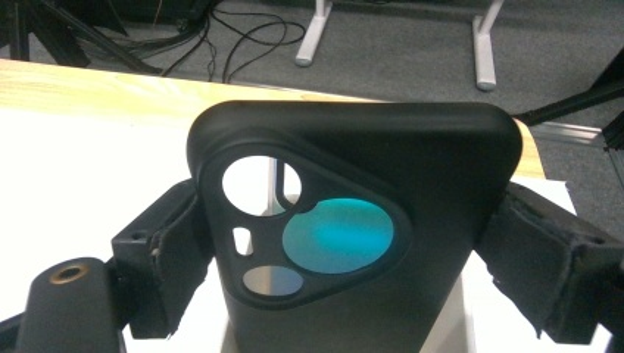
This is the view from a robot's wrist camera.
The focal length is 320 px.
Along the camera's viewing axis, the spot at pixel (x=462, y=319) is 13.3 cm out.
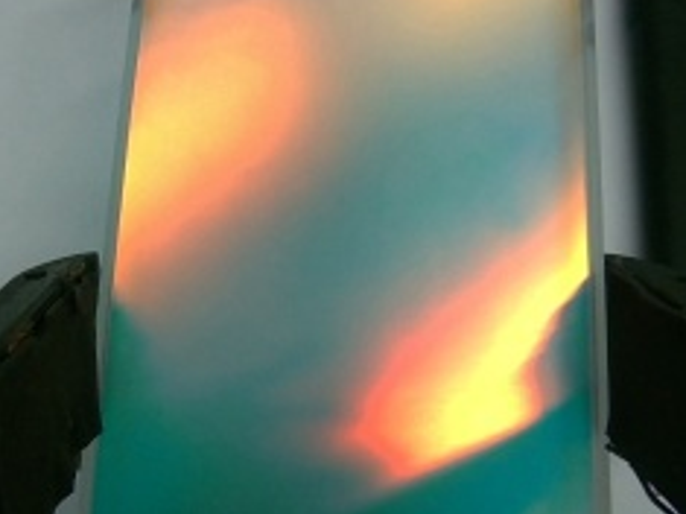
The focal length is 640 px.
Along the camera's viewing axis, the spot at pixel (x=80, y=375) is 7.8 cm out.
